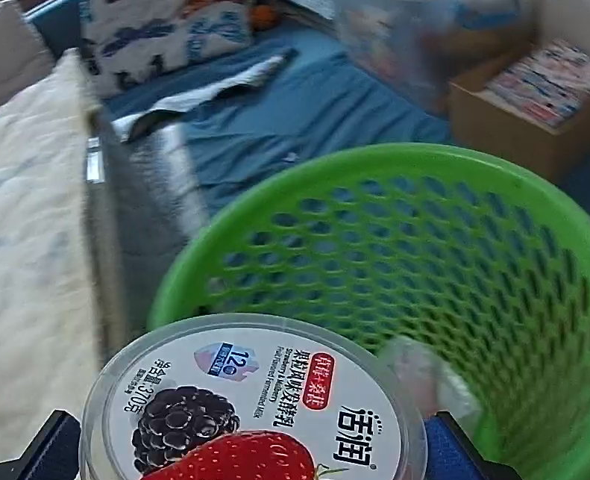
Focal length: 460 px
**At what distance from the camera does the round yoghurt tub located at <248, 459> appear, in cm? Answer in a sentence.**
From the viewpoint of this photo, the round yoghurt tub located at <248, 459> is 9.5 cm away.

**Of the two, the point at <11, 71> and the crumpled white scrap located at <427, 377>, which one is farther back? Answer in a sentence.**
Comparing the crumpled white scrap located at <427, 377> and the point at <11, 71>, the more distant object is the point at <11, 71>.

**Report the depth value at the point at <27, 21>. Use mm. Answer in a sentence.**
From the lens, the point at <27, 21> is about 1246 mm away.

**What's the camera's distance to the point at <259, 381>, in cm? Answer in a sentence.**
The point at <259, 381> has a depth from the camera of 11.7 cm.

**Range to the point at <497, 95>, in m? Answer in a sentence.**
The z-distance from the camera to the point at <497, 95> is 0.699 m.

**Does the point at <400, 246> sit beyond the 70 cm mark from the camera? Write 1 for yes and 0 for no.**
0

